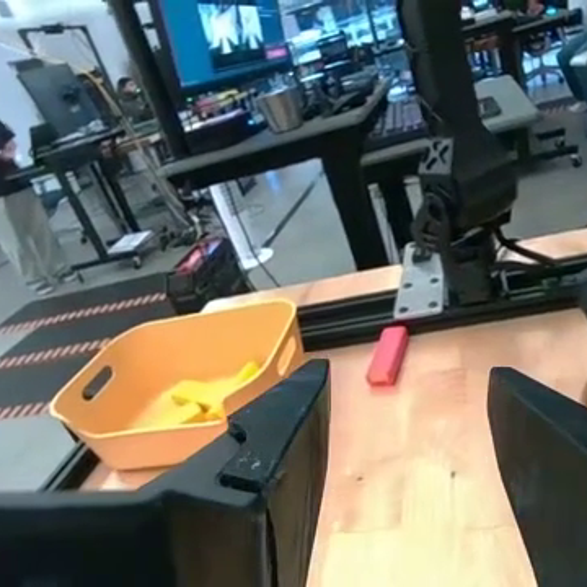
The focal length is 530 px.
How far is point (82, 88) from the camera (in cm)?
382.6
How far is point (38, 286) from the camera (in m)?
4.012
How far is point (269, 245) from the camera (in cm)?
344.2
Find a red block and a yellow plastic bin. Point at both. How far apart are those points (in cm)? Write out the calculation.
Red block: at (390, 351), depth ≈ 50.0 cm
Yellow plastic bin: at (230, 349), depth ≈ 53.5 cm
Difference across the image ≈ 16.1 cm
Depth difference = 53.5 − 50.0 = 3.5 cm
Total distance = √(difference across the image² + depth difference²) = √(16.1² + 3.5²) = 16.5 cm
